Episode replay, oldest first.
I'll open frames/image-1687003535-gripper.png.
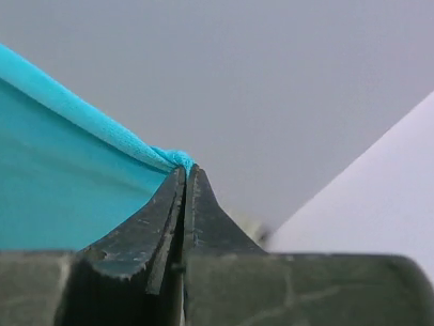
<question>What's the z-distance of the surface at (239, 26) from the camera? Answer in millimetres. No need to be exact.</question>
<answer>about 548 mm</answer>
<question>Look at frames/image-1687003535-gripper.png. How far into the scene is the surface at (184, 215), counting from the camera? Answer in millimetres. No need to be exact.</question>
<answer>about 103 mm</answer>
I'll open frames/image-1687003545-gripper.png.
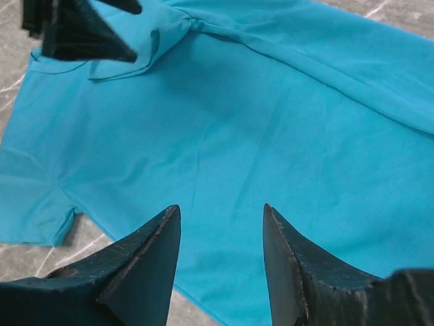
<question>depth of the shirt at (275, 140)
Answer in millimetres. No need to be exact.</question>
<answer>about 353 mm</answer>
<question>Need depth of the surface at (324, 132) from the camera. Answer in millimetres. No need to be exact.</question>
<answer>about 339 mm</answer>
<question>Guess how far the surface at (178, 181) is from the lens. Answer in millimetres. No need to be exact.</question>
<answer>about 377 mm</answer>
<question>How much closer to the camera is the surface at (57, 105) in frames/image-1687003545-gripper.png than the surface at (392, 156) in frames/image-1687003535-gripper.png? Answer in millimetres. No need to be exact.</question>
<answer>124 mm</answer>
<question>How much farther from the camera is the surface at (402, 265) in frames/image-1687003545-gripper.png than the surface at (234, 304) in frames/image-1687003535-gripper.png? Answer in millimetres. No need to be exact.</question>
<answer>254 mm</answer>
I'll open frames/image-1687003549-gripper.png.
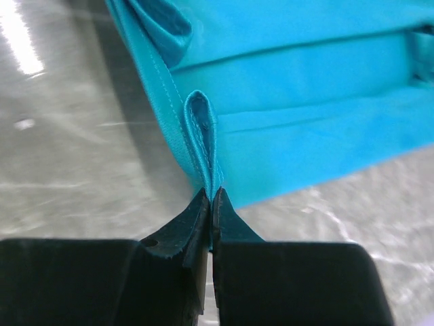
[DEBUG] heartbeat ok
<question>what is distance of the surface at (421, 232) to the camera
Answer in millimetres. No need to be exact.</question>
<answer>about 354 mm</answer>
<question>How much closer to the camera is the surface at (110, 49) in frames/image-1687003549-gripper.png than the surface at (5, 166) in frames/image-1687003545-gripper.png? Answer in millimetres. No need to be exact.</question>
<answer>264 mm</answer>
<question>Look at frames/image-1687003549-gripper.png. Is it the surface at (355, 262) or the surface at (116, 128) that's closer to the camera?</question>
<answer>the surface at (355, 262)</answer>
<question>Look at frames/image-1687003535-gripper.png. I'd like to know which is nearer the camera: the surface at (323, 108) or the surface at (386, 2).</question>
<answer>the surface at (386, 2)</answer>
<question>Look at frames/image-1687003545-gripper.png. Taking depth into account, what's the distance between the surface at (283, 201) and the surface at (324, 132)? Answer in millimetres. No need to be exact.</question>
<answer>about 84 mm</answer>
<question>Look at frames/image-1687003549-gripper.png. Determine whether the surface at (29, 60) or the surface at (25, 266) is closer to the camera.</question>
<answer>the surface at (25, 266)</answer>
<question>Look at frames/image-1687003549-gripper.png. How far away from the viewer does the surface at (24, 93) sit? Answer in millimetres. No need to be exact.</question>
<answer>about 185 mm</answer>
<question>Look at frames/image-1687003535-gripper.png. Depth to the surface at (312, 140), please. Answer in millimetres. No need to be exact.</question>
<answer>about 661 mm</answer>
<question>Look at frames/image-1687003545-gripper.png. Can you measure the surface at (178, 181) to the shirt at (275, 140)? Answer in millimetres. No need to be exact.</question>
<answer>about 118 mm</answer>
